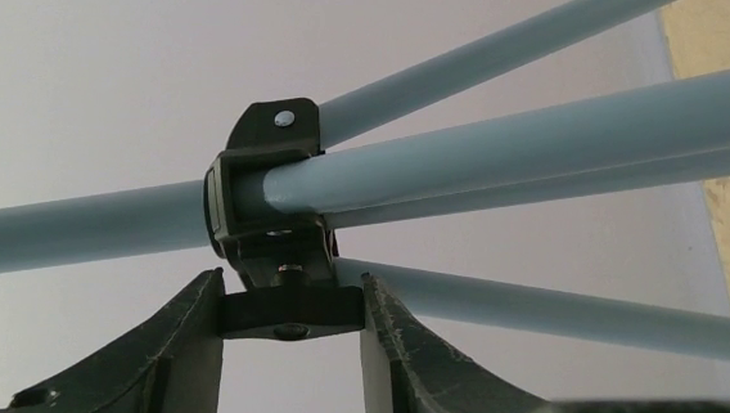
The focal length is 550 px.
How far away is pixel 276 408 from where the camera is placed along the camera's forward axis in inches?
20.35

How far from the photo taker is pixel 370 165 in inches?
4.90

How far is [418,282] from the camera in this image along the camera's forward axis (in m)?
0.161

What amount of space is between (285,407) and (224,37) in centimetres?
36.6

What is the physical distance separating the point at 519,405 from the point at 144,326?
69 mm

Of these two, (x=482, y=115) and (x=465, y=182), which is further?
(x=482, y=115)

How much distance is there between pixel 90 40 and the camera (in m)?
0.547

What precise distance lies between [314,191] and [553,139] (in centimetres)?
5.4

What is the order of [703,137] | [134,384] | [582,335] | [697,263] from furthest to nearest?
1. [697,263]
2. [582,335]
3. [703,137]
4. [134,384]

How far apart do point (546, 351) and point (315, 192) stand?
0.439 meters

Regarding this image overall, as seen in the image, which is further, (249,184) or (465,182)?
(249,184)

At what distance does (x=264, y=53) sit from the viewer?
54.4 cm

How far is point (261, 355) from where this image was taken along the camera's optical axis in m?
0.524

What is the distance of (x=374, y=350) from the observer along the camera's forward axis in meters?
0.104

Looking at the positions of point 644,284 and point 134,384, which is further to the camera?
point 644,284

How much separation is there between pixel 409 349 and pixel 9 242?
11.8cm

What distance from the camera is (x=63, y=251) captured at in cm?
14.8

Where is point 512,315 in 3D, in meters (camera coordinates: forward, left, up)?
(0.164, -0.042, -0.032)

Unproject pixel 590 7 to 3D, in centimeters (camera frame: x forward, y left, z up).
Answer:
(17.6, -7.0, 6.2)

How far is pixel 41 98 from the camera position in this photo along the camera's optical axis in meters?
0.538

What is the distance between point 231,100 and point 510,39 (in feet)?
1.336

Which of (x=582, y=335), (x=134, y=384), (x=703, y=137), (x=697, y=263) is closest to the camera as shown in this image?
(x=134, y=384)

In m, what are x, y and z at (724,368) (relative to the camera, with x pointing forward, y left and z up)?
(0.494, -0.305, -0.138)
